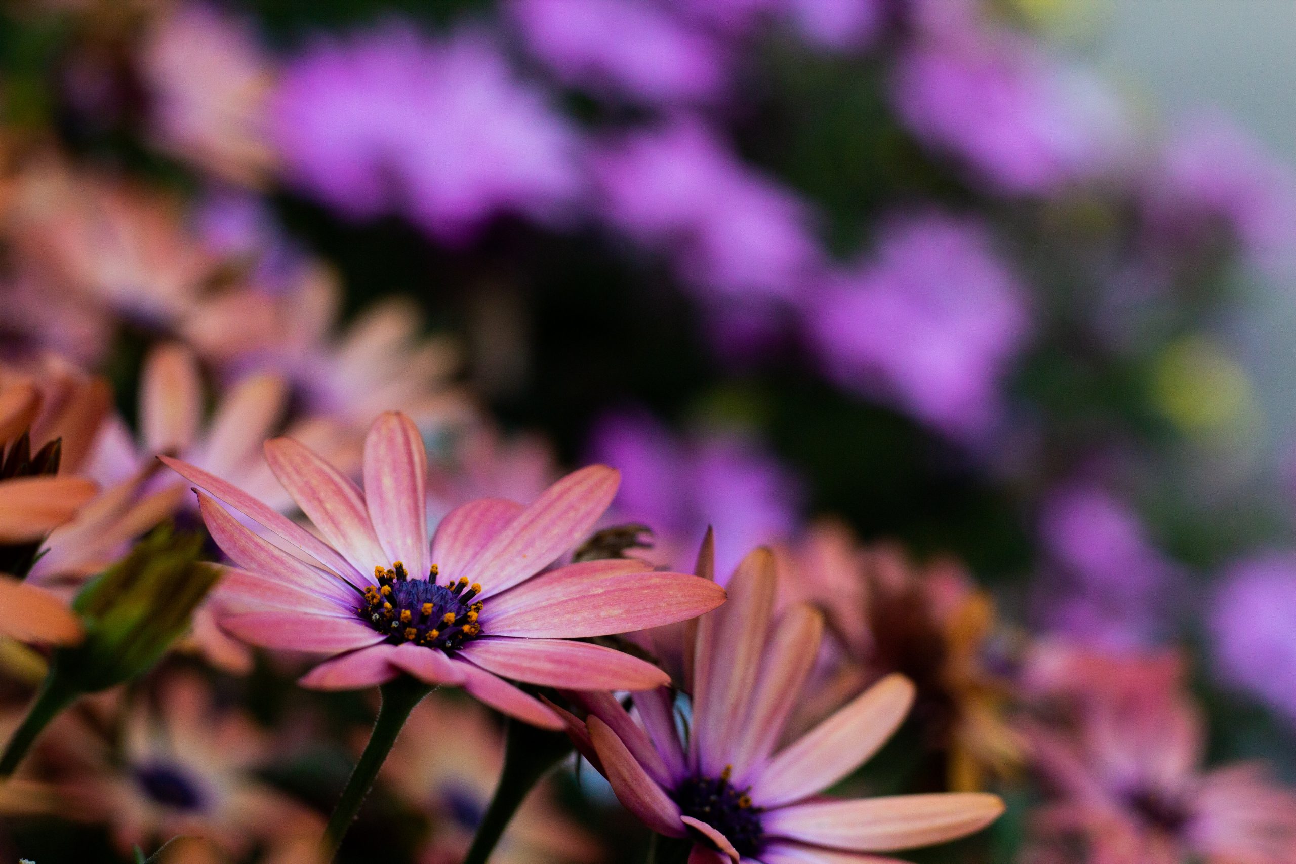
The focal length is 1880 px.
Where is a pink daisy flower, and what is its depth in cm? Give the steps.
Location: (442, 583)
Endpoints: (213, 536), (714, 606)
Apparent size = √((714 − 213)² + (606 − 536)²) = 506 px
Actual size ≈ 5.5 cm
Distance from the camera = focal length × actual size ÷ apparent size = 1880 × 5.5 ÷ 506 = 20.4 cm
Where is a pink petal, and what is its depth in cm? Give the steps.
Location: (598, 601)
Endpoints: (484, 612), (722, 588)
Apparent size = √((722 − 484)² + (612 − 588)²) = 239 px
Actual size ≈ 2.6 cm
Distance from the camera = focal length × actual size ÷ apparent size = 1880 × 2.6 ÷ 239 = 20.5 cm
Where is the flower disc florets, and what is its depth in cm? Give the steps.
Location: (421, 609)
Endpoints: (364, 598), (480, 624)
Apparent size = √((480 − 364)² + (624 − 598)²) = 119 px
Actual size ≈ 1.3 cm
Distance from the camera = focal length × actual size ÷ apparent size = 1880 × 1.3 ÷ 119 = 20.5 cm
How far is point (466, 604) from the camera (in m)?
0.213
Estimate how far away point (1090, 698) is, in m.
0.282
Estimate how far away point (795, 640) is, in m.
0.223
